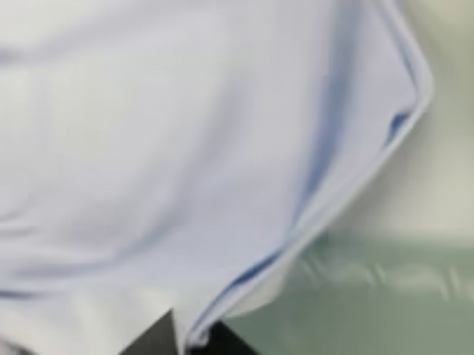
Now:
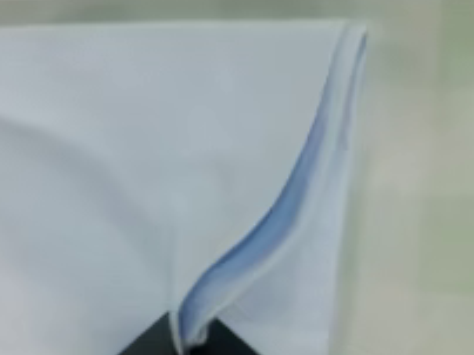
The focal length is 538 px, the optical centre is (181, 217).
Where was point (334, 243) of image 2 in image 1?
out of view
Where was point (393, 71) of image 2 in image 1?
out of view
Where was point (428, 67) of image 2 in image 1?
out of view
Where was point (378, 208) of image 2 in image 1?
out of view
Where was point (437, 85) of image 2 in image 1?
out of view
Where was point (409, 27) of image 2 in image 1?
out of view
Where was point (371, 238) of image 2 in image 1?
out of view
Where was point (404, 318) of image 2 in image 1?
out of view
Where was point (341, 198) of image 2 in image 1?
out of view
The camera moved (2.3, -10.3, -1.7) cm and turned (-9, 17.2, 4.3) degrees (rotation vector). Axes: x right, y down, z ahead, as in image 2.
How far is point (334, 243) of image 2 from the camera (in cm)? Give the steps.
Match in image 1: out of view, so can't triangulate
Depth by eye ≈ 22.1 cm
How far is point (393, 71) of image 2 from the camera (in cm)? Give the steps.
Match in image 1: out of view, so can't triangulate
Depth by eye ≈ 18.8 cm
